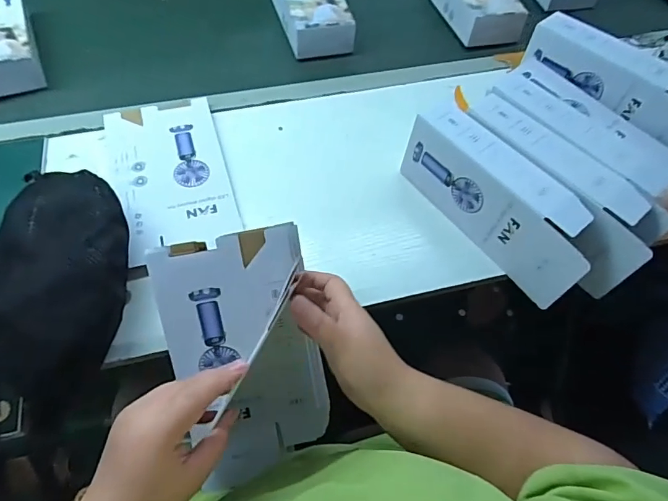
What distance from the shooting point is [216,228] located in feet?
1.83

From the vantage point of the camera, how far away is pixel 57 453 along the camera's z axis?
46.9cm

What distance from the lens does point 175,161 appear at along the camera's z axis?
1.979 ft

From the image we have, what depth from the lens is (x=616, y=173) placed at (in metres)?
0.49

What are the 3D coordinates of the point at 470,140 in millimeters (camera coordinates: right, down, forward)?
(155, -126, 516)

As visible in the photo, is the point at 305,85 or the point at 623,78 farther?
the point at 305,85

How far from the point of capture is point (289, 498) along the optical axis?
35.7 centimetres

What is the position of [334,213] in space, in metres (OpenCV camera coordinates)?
(0.001, -0.047, 0.583)

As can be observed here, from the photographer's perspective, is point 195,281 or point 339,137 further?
point 339,137

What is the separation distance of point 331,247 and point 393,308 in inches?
29.33

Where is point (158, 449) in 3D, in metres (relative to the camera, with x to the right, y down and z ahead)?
(-0.124, 0.140, 0.319)

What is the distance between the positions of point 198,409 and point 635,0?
3.307 ft

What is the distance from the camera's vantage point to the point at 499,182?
494 mm

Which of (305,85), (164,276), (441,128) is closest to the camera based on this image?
(164,276)

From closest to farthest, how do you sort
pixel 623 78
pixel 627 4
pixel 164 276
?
pixel 164 276 → pixel 623 78 → pixel 627 4

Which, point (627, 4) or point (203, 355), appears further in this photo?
point (627, 4)

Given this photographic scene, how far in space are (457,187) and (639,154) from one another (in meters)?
0.21

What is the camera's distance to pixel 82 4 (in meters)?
0.77

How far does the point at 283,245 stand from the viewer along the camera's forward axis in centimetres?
47.1

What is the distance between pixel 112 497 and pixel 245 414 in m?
0.20

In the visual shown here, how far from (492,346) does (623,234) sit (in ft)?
2.84

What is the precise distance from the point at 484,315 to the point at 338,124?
0.82 metres

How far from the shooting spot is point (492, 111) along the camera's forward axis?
0.54 m
